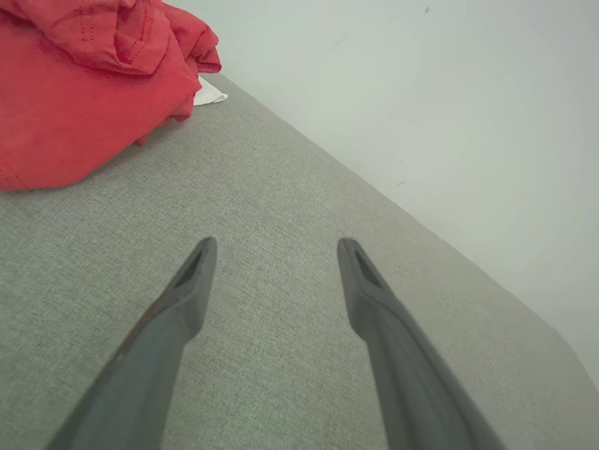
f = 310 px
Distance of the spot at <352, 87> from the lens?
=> About 562 mm from the camera.
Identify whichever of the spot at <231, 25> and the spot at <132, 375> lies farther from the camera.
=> The more distant is the spot at <231, 25>.
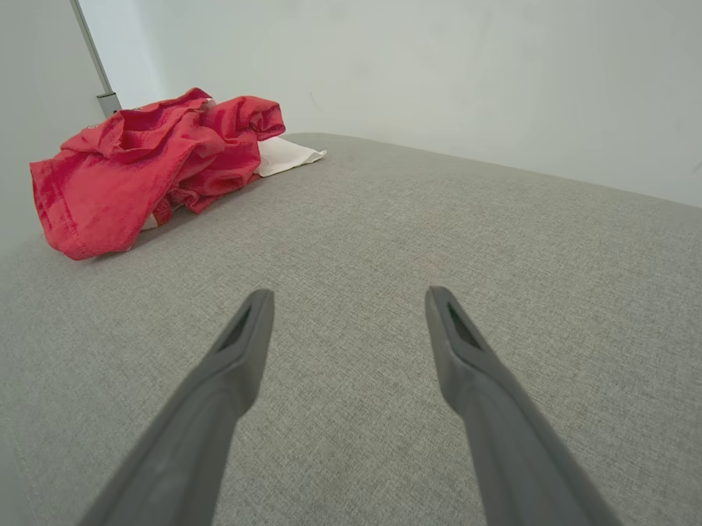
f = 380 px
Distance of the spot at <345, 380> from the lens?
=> About 187 mm from the camera.
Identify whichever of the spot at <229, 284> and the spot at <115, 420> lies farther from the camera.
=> The more distant is the spot at <229, 284>.
